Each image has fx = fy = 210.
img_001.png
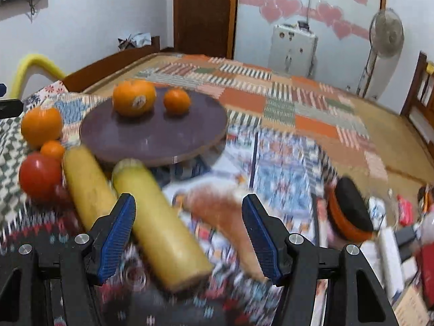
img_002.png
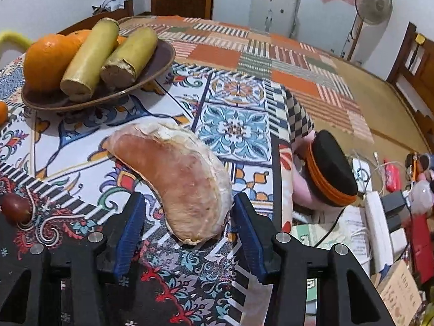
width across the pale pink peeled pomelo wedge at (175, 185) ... 5 centimeters
